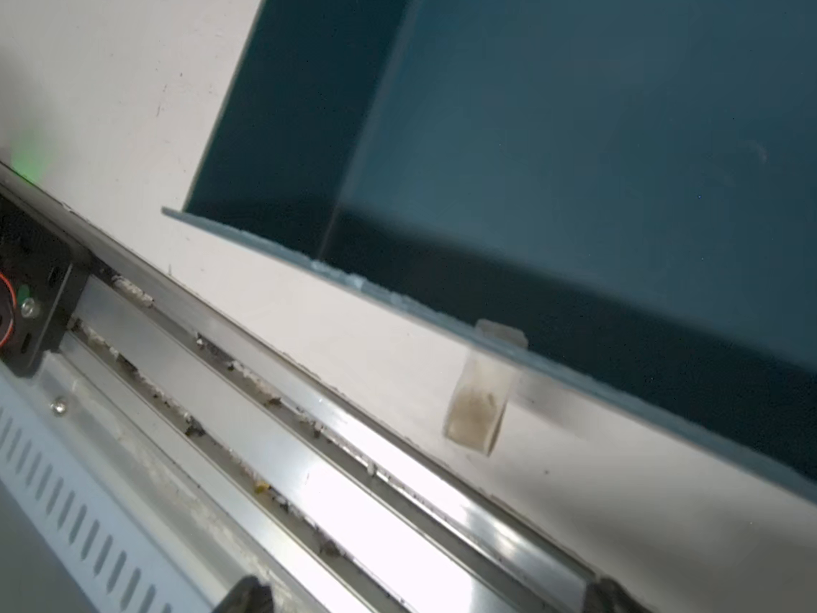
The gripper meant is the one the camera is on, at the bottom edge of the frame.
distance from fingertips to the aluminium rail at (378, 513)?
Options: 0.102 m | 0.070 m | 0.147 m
0.070 m

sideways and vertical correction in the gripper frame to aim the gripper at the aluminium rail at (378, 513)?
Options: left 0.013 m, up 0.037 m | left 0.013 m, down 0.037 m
left 0.013 m, down 0.037 m

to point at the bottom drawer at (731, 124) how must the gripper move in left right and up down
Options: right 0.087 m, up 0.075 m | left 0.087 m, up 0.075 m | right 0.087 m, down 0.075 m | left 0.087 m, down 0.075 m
right 0.087 m, up 0.075 m

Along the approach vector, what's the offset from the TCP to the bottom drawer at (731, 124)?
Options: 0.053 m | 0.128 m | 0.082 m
0.082 m

